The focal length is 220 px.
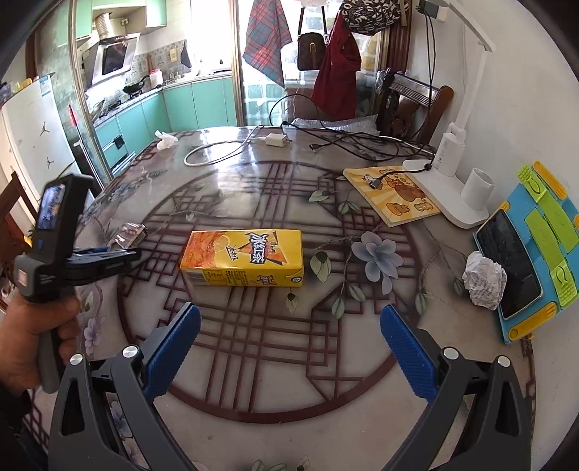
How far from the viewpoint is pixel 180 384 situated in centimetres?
17.1

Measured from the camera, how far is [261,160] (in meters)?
0.43

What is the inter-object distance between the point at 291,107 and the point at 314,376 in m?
1.09

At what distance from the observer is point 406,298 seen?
0.771ft

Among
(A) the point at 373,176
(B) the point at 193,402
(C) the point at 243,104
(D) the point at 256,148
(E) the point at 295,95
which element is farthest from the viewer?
(C) the point at 243,104

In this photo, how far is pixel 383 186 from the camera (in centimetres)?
36.7

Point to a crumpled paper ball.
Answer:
[483,279]

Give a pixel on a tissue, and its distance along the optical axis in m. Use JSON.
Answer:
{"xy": [164, 139], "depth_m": 0.493}

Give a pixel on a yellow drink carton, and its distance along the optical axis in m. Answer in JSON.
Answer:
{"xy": [242, 257], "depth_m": 0.229}

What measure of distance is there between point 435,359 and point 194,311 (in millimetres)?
110

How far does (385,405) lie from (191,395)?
0.19 metres

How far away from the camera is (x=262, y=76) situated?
2.736 feet

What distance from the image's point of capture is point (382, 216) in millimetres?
320

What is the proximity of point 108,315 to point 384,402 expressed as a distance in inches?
13.40

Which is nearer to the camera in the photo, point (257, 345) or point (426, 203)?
point (257, 345)

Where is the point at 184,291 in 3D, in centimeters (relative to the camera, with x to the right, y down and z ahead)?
(-12.6, 5.7, 24.1)

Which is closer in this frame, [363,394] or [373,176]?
[363,394]

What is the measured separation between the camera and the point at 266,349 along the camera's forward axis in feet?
0.66

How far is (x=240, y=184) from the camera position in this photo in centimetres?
37.8

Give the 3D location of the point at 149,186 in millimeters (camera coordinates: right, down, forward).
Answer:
(-297, -121, 390)

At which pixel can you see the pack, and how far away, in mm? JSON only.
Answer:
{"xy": [128, 234], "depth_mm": 265}

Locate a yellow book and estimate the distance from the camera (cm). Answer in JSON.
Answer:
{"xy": [392, 196], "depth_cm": 34.9}

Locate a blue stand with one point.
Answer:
(537,259)
